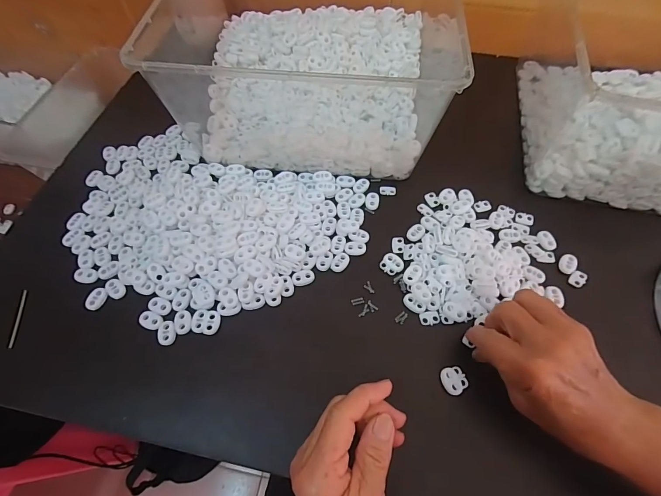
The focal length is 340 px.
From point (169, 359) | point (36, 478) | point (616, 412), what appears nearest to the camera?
point (616, 412)

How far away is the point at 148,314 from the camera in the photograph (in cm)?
32.5

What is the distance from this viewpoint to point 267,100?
0.434 metres

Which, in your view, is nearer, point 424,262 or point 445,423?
point 424,262

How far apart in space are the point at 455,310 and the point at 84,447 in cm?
90.4

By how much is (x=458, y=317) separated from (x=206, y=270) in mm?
248

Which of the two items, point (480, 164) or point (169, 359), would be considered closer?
point (169, 359)

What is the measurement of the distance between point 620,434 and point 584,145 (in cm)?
28.6

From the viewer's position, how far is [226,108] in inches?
17.20

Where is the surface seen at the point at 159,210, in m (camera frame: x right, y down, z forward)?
(-0.183, -0.040, 0.366)

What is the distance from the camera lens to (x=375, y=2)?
1.666 ft

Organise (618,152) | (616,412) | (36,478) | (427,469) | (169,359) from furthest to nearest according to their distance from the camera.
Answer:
1. (36,478)
2. (427,469)
3. (618,152)
4. (169,359)
5. (616,412)

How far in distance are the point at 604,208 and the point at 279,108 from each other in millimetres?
397

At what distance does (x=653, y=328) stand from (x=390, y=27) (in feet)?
1.488

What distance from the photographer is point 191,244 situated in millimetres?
346

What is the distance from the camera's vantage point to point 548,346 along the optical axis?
0.766 ft

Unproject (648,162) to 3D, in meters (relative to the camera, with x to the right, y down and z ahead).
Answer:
(0.301, -0.081, 0.323)

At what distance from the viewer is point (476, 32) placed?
50.1cm

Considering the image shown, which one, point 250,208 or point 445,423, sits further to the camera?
point 445,423

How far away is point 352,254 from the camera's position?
35.9cm

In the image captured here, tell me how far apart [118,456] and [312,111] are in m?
0.978

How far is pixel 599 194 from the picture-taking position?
377 millimetres

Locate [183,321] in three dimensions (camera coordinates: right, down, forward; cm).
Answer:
(-13.9, 6.9, 32.3)
